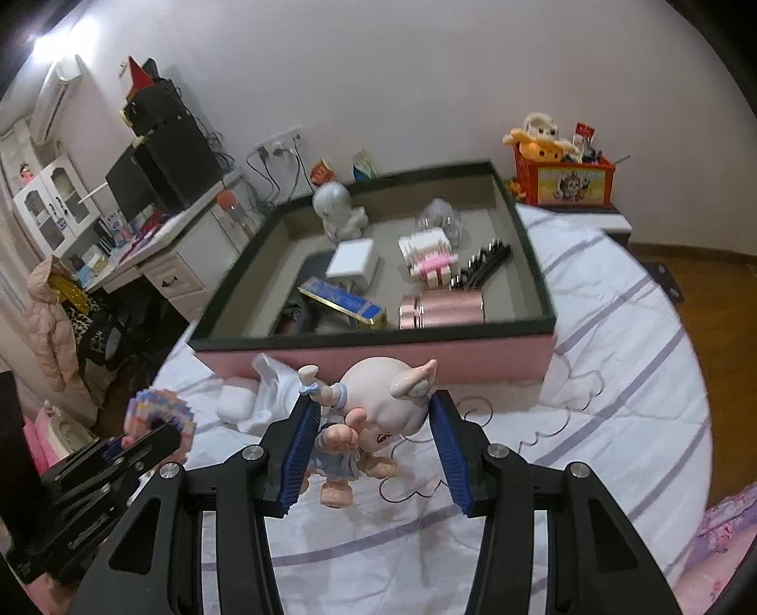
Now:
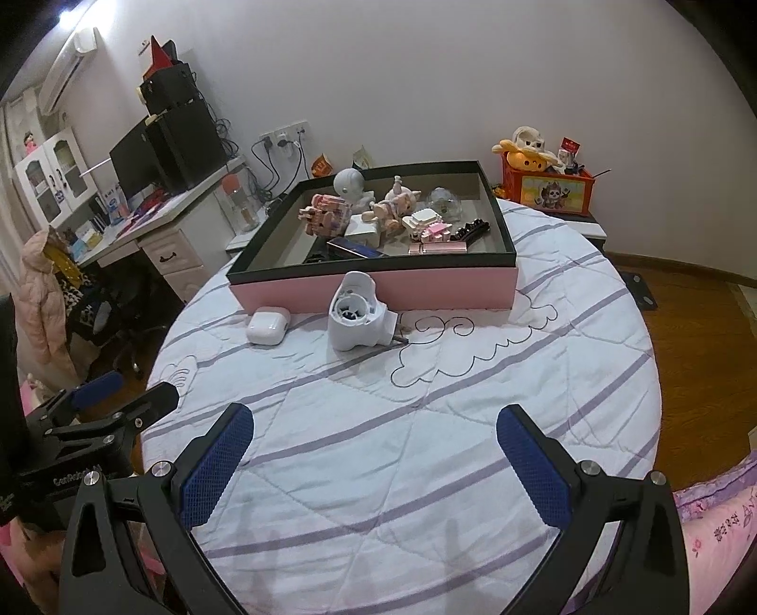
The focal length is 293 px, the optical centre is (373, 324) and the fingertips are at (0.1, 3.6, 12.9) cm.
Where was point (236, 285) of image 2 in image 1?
[200, 352]
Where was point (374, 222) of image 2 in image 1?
[363, 255]
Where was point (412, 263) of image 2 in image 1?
[408, 337]
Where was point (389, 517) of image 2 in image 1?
out of view
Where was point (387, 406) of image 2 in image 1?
[373, 526]
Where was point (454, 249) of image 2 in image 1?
[466, 306]
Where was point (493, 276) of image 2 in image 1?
[520, 345]
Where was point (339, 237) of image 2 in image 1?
[319, 280]
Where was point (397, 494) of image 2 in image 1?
out of view
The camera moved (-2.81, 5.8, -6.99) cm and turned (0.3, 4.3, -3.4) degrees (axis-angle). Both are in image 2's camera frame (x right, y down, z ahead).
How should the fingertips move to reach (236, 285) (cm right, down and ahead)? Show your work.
In image 1: (200, 352)
Lens distortion: too large to triangulate
Depth by eye: about 28.3 cm
Right of the camera: about -14.5 cm
Down from the camera: about -4.2 cm
Offset = (right, down, depth) - fingertips = (-14.5, -4.2, 28.3) - (0.1, 3.6, 12.9) = (-14.6, -7.8, 15.4) cm
Is that point where the fingertips would close? no
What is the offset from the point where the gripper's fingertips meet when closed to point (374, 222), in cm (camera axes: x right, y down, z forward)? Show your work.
In image 1: (363, 255)
Lens distortion: too large to triangulate
Depth by eye: about 33.6 cm
Right of the camera: about 0.2 cm
Down from the camera: about -12.2 cm
Offset = (right, down, depth) - fingertips = (0.2, -12.2, 33.6) - (0.1, 3.6, 12.9) = (0.1, -15.8, 20.7) cm
Is that point where the fingertips would close? no
